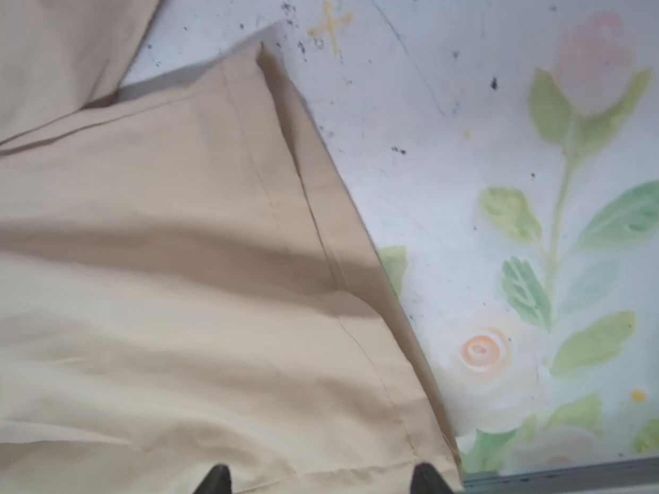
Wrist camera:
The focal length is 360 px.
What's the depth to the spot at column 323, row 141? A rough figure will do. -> 9 inches
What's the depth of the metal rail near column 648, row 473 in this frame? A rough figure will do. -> 9 inches
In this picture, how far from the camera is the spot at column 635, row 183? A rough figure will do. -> 8 inches
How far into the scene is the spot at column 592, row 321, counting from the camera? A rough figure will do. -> 9 inches
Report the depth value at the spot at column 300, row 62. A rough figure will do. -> 9 inches
